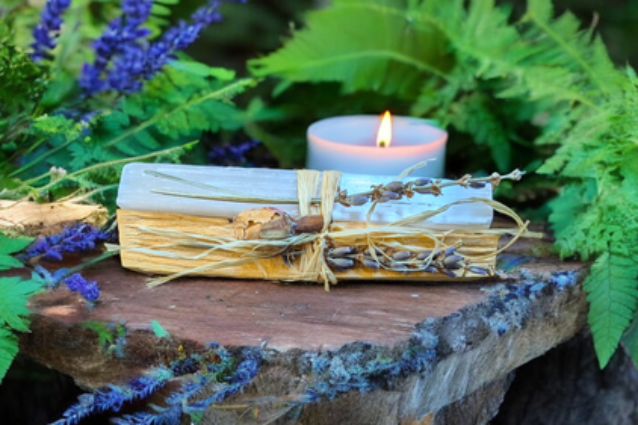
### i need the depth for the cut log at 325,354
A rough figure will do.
approx. 36 cm

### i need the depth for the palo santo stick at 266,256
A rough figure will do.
approx. 40 cm

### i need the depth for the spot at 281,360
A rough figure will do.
approx. 36 cm

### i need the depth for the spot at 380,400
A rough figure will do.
approx. 37 cm

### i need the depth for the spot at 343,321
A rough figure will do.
approx. 38 cm

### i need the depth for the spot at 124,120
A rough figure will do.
approx. 44 cm

